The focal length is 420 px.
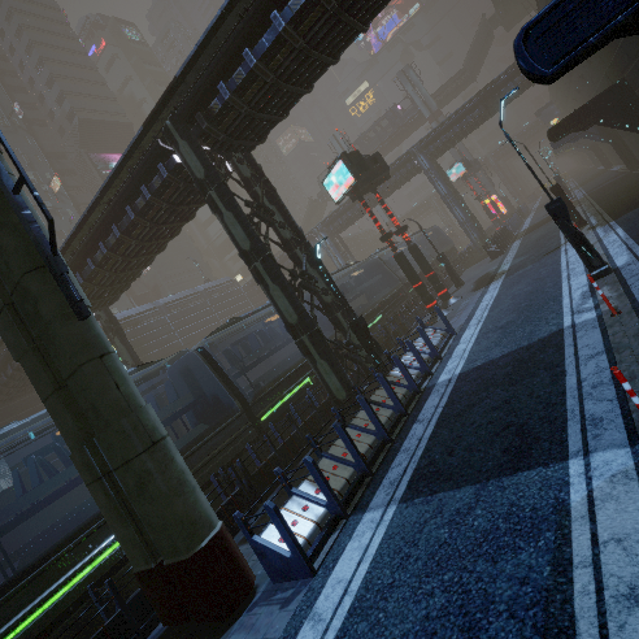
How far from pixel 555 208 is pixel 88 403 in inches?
475

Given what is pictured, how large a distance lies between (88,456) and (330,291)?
10.0m

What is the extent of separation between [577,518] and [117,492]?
23.3 feet

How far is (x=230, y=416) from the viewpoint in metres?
14.2

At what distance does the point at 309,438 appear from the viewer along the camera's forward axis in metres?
9.23

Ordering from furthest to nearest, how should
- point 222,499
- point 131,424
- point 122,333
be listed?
1. point 122,333
2. point 222,499
3. point 131,424

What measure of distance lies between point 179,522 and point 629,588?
19.6 feet

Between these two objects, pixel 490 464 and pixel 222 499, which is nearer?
pixel 490 464

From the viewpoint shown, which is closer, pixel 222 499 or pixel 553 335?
pixel 553 335

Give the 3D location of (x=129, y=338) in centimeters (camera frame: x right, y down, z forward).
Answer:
(-1769, 158, 3878)

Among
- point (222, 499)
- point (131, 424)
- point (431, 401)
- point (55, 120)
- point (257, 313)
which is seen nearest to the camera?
point (131, 424)

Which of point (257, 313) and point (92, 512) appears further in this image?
point (257, 313)

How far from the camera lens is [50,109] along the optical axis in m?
58.4

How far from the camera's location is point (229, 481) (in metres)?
11.4

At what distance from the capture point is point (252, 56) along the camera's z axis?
11640mm

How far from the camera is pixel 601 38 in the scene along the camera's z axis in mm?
4513

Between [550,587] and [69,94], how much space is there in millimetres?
74052

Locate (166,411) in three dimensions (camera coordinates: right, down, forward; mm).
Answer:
(-4447, 2597, 12352)

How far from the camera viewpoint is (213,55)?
12184mm

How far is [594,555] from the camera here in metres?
4.18

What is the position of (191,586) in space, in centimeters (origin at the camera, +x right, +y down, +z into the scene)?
(-208, 427, 716)

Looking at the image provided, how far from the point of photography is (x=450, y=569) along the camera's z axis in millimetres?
5162

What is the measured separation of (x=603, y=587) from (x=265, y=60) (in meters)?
13.9
